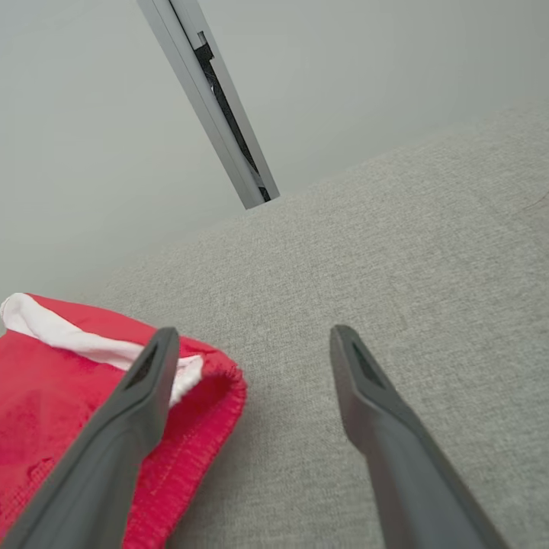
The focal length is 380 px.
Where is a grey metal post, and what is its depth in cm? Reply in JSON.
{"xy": [218, 107], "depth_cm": 54.0}
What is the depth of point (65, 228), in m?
0.642
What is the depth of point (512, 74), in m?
0.495
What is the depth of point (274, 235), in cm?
27.5
